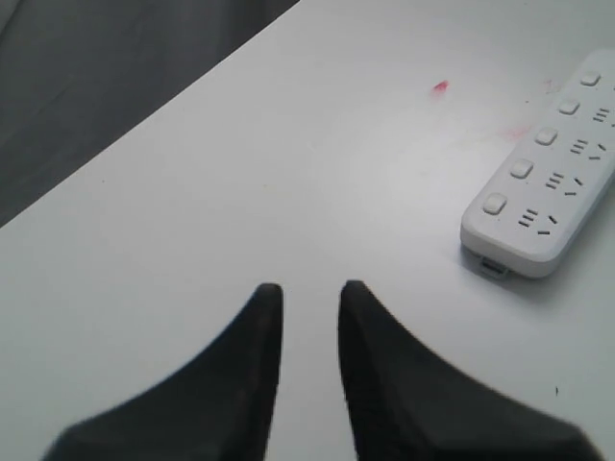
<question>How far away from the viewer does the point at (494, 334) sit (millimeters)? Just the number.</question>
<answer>89</answer>
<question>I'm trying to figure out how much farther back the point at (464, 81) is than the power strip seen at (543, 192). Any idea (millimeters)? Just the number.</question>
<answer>163</answer>
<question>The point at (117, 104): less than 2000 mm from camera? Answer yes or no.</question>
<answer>Yes.</answer>
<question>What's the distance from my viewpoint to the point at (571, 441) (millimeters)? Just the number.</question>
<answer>64</answer>
